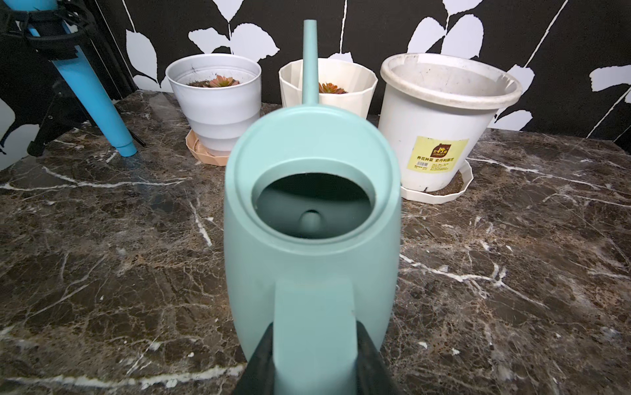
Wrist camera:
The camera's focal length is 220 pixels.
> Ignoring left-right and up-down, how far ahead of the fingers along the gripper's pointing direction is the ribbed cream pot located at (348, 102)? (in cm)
23.5 cm ahead.
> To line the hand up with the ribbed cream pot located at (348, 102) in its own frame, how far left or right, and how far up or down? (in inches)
The gripper should go 1.7 in right and 2.7 in up.
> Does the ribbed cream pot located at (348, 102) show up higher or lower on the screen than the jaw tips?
The ribbed cream pot located at (348, 102) is higher in the photo.
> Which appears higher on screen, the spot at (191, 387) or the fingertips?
In the camera image, the fingertips appear higher than the spot at (191, 387).
